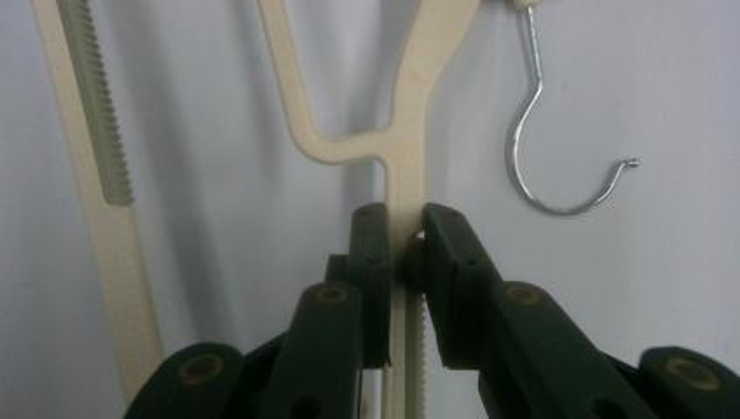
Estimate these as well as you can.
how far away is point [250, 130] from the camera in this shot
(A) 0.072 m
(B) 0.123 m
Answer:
(B) 0.123 m
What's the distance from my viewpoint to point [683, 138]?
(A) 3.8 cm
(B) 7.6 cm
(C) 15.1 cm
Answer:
(C) 15.1 cm
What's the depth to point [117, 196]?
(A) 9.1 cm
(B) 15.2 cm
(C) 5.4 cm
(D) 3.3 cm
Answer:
(A) 9.1 cm
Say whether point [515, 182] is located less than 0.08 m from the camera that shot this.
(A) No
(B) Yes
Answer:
(A) No
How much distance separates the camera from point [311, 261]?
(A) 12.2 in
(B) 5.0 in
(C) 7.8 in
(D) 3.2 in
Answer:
(B) 5.0 in
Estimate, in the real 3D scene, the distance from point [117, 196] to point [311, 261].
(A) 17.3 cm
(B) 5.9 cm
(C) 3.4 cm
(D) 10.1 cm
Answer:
(B) 5.9 cm
